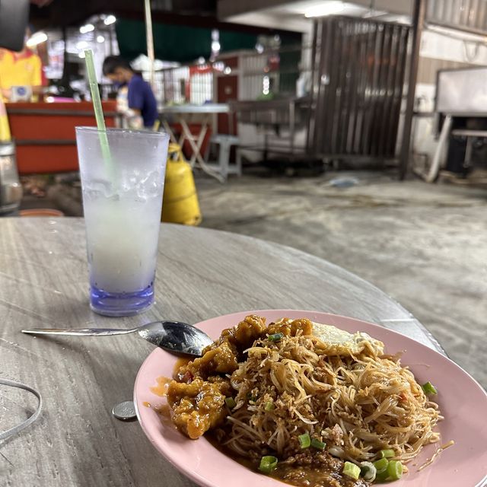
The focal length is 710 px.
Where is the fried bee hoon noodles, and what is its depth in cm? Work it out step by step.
Pixel: (302, 393)
Edge pixels: (172, 382), (437, 409)
Apparent size = √((437 − 172)² + (409 − 382)²) = 266 px
True size ≈ 17.4 cm
Depth = focal length × true size / apparent size = 710 × 17.4 / 266 = 46.4 cm
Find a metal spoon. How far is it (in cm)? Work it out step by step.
Pixel: (150, 333)
Edge pixels: (22, 330), (212, 341)
Apparent size = √((212 − 22)² + (341 − 330)²) = 190 px
True size ≈ 14.1 cm
Depth = focal length × true size / apparent size = 710 × 14.1 / 190 = 52.7 cm
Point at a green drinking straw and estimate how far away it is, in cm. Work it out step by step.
Pixel: (97, 106)
Edge pixels: (87, 49), (109, 164)
Apparent size = √((109 − 87)² + (164 − 49)²) = 117 px
True size ≈ 9.3 cm
Depth = focal length × true size / apparent size = 710 × 9.3 / 117 = 56.4 cm
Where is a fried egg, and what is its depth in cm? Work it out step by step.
Pixel: (345, 341)
Edge pixels: (313, 333), (383, 349)
Apparent size = √((383 − 313)² + (349 − 333)²) = 72 px
True size ≈ 5.1 cm
Depth = focal length × true size / apparent size = 710 × 5.1 / 72 = 50.3 cm
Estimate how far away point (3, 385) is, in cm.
49.1
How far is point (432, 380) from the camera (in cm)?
50.1
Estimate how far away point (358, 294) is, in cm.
67.4
